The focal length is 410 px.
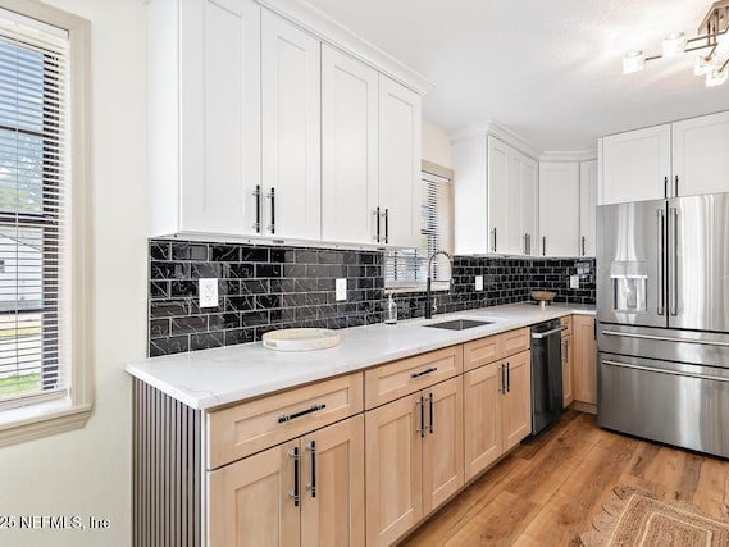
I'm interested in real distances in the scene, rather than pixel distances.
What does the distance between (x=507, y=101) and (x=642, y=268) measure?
1.59m

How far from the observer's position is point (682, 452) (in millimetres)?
2820

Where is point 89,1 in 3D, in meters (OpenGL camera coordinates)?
(-1.02, 1.01, -1.54)

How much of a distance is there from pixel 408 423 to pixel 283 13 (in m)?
1.87

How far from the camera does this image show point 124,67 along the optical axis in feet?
5.32

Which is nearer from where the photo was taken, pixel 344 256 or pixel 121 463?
pixel 121 463

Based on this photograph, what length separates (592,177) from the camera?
12.6 feet

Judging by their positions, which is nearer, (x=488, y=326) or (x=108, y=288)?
(x=108, y=288)

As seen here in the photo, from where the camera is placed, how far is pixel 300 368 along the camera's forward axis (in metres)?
1.49

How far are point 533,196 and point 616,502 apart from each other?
8.45 ft

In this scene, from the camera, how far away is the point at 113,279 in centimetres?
160

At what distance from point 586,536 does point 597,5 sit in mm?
2437

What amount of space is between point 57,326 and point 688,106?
3832 millimetres

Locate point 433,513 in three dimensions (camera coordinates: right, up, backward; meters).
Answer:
(0.35, -1.22, -2.06)

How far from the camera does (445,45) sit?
2051 mm

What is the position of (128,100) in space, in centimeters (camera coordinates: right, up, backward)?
(-93, 68, -164)

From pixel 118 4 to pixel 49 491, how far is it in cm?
182

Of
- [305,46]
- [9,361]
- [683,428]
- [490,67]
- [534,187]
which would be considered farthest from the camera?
[534,187]

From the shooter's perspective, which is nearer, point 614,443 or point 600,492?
point 600,492

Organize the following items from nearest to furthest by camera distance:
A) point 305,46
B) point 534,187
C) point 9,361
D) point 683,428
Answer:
point 9,361
point 305,46
point 683,428
point 534,187

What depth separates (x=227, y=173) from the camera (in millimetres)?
1598

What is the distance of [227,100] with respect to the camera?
159cm

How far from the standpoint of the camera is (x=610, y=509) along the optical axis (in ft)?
7.05
